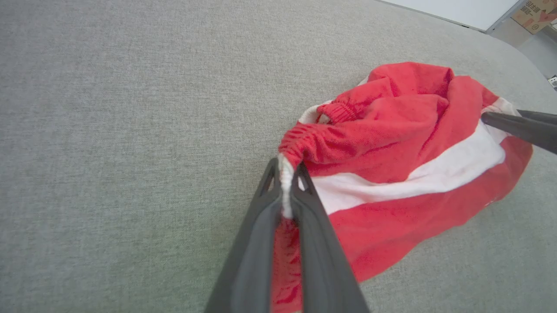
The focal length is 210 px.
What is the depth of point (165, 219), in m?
0.133
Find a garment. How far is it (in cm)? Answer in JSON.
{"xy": [411, 164], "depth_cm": 14.1}
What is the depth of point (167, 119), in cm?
15.8
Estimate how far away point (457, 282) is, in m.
0.174
